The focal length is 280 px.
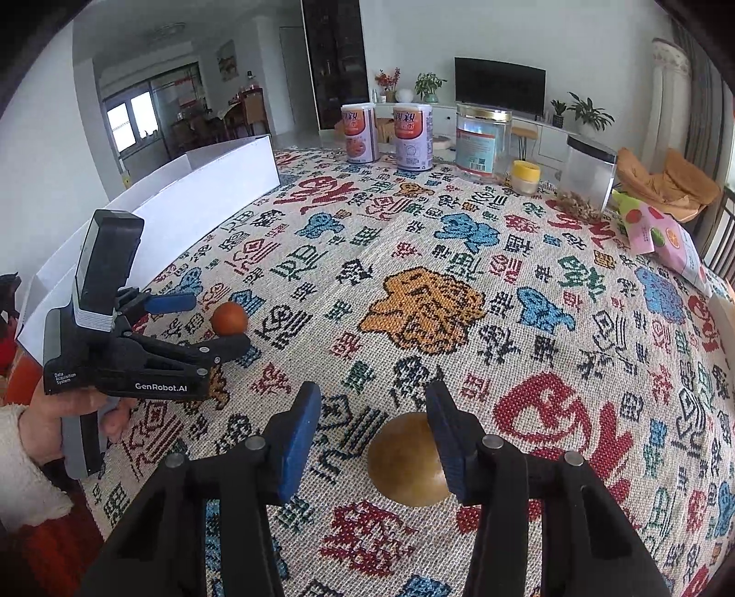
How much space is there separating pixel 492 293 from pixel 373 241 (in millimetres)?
132

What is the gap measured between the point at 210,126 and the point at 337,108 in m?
2.181

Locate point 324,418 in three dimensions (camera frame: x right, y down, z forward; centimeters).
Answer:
(-2.9, 6.3, 16.7)

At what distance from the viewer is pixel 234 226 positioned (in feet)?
1.173

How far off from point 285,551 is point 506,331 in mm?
206

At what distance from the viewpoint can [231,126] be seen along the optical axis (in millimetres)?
3095

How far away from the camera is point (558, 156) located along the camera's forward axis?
179.9 centimetres

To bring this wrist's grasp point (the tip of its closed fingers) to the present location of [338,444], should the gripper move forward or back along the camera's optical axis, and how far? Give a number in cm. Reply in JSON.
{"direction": "forward", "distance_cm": 2.6}

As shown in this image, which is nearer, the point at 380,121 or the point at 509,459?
the point at 509,459

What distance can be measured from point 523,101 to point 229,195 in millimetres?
2723

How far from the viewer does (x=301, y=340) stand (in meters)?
0.211

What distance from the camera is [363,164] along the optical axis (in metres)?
0.480

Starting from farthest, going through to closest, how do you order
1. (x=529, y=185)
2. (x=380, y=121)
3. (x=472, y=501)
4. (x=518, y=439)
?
(x=380, y=121)
(x=529, y=185)
(x=518, y=439)
(x=472, y=501)

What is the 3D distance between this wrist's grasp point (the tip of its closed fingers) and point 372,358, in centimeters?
6.6

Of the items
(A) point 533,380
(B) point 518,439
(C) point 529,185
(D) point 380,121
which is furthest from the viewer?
(D) point 380,121

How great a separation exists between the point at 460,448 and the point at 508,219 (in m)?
0.321

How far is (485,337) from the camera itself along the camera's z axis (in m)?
0.194

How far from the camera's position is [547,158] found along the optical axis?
73.87 inches

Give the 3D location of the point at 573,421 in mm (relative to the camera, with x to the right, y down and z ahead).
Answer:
(134, 70, 144)

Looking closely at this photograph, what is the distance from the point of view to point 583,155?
10.45 inches

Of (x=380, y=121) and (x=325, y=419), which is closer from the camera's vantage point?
(x=325, y=419)

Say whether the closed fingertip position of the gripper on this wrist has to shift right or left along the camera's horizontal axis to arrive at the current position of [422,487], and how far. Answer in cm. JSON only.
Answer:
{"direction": "right", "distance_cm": 2.0}

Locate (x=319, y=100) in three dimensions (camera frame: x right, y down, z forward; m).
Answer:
(-0.625, -2.571, 2.616)

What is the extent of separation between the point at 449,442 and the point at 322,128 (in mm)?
3699

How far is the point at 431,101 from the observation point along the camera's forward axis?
2.139 meters

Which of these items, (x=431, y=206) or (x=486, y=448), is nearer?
(x=486, y=448)

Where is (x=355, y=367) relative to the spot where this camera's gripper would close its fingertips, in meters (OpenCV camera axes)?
(-0.012, -0.002, 0.062)
